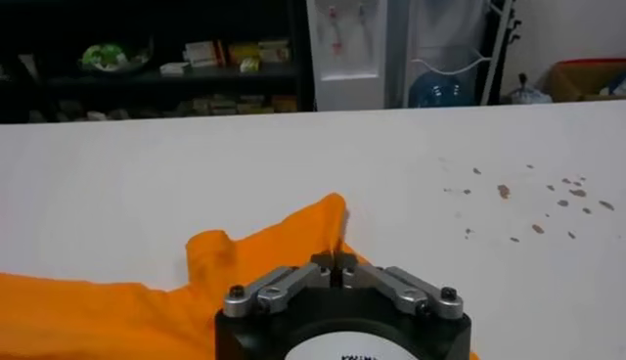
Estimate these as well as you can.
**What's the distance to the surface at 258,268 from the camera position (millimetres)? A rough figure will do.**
250mm.

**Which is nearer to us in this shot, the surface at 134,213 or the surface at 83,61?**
The surface at 134,213.

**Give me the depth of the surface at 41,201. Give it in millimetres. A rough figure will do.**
320mm.

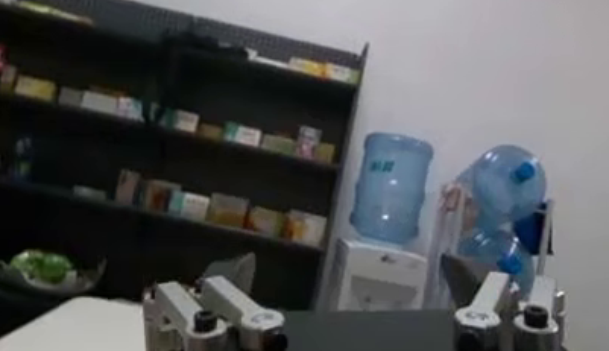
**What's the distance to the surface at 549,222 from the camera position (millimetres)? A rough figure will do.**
1810mm.

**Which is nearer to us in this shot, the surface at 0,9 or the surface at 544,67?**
The surface at 0,9.

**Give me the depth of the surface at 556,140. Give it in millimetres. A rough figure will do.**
2170mm.

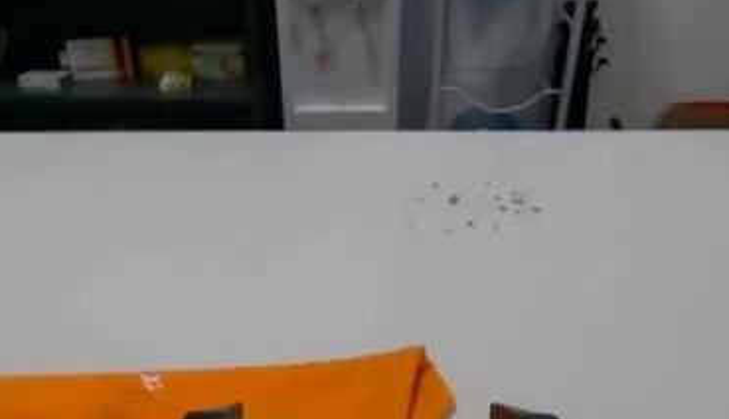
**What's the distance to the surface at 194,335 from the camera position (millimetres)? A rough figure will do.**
414mm.

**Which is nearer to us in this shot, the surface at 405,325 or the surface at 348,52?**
The surface at 405,325.

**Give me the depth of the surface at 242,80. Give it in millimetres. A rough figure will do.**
1897mm.

